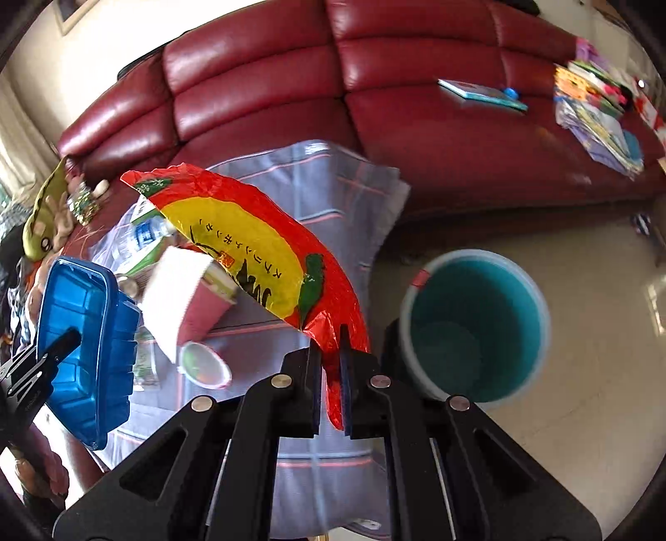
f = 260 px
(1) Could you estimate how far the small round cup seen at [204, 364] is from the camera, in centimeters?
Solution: 26.2 centimeters
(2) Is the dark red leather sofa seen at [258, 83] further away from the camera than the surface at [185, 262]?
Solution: yes
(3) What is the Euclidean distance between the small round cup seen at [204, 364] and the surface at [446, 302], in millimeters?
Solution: 418 millimeters
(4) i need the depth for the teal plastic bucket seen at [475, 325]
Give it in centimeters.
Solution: 46.9 centimeters
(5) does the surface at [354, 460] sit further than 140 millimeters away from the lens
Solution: yes
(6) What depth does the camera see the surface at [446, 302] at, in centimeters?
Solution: 45.0 centimeters
